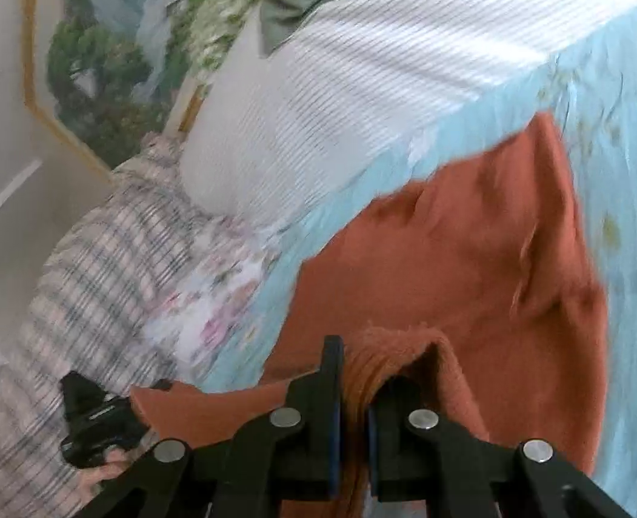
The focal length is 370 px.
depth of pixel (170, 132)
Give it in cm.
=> Roughly 111.9 cm from the viewpoint.
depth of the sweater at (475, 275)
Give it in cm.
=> Roughly 29.3 cm from the viewpoint.
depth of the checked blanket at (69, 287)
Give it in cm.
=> Roughly 72.5 cm from the viewpoint.
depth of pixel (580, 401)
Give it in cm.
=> Roughly 14.5 cm from the viewpoint.
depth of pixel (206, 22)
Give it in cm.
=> Roughly 63.8 cm from the viewpoint.
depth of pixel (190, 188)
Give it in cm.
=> Roughly 92.5 cm from the viewpoint.
